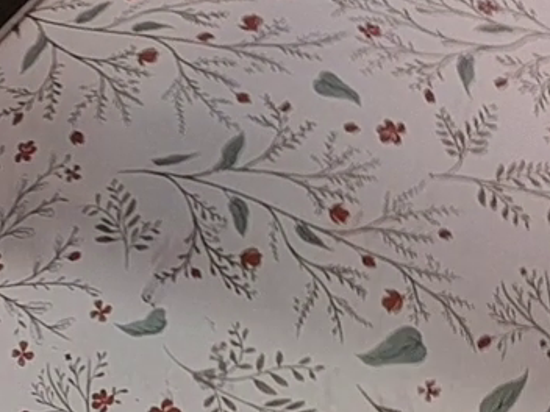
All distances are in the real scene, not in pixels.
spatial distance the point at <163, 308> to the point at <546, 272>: 20.7 centimeters.
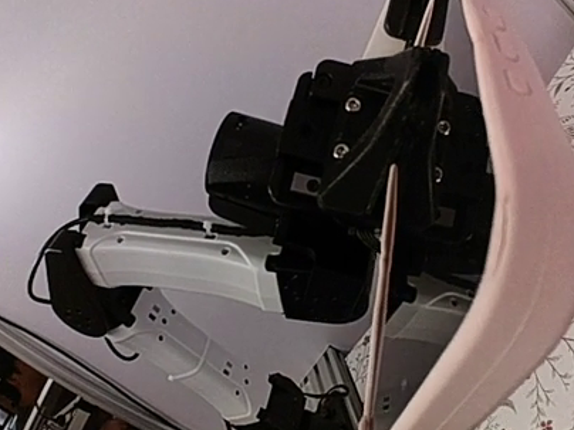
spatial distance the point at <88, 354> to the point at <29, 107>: 40.8 centimeters.
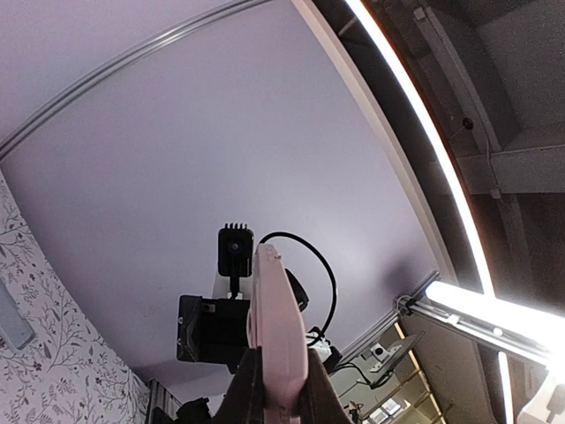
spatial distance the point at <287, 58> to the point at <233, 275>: 67.7 centimeters.
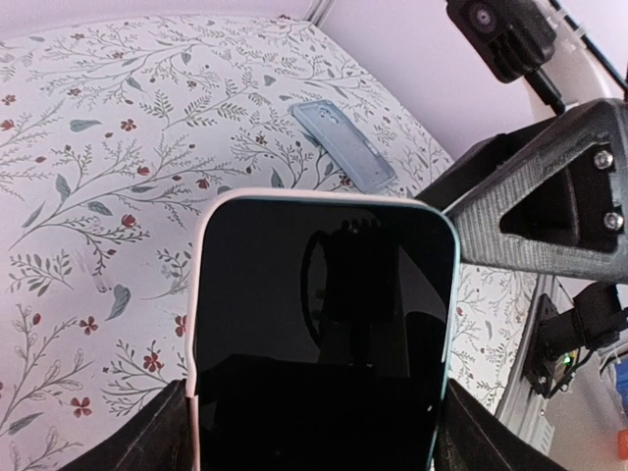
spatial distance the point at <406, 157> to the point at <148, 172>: 36.7 centimeters.
